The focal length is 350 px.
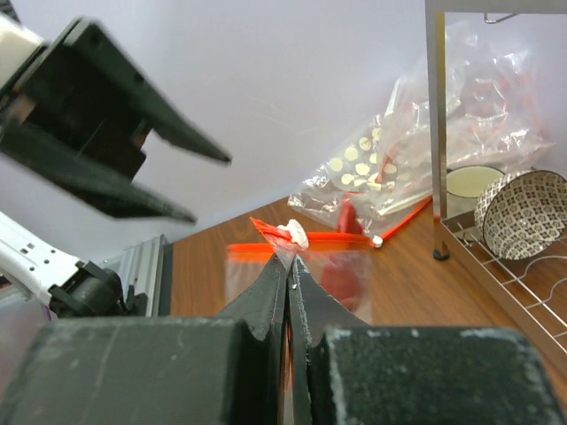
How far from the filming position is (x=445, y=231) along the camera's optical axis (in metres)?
0.47

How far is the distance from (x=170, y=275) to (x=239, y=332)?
70.2 cm

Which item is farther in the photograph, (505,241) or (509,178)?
(505,241)

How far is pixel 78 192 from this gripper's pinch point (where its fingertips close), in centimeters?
15.8

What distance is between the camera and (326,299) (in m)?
0.09

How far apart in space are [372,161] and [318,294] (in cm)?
69.4

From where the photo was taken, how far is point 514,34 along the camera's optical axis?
568mm

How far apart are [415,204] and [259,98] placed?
1.219 ft

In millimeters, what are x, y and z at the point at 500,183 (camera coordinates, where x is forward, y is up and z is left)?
(408, 40, -248)

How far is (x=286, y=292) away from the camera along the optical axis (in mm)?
101

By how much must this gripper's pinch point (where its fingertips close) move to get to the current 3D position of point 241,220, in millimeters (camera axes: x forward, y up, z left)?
(632, 11, 108)

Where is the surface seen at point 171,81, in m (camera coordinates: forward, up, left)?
(0.650, 0.257, 0.224)

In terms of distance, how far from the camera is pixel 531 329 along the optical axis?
1.128 ft

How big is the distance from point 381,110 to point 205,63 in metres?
0.39

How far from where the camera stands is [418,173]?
0.64 m

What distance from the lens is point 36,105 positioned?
20.6 centimetres

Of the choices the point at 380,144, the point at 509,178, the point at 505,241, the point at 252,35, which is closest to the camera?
the point at 509,178

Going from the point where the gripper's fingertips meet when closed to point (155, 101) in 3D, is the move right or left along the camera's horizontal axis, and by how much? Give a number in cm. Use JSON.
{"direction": "left", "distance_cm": 9.0}

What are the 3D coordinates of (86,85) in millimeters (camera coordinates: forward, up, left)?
(225, 86, 133)

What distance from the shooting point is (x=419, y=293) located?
484 millimetres

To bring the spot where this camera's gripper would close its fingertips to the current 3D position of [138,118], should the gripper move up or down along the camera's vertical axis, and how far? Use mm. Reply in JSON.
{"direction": "up", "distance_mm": 91}

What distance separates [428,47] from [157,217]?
32.2cm

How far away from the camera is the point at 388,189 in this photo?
674mm

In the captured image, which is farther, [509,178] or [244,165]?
[244,165]

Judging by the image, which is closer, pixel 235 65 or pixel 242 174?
pixel 235 65

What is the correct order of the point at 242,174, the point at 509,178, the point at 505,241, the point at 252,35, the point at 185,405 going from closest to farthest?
1. the point at 185,405
2. the point at 509,178
3. the point at 505,241
4. the point at 252,35
5. the point at 242,174

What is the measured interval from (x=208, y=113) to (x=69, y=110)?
19.62 inches
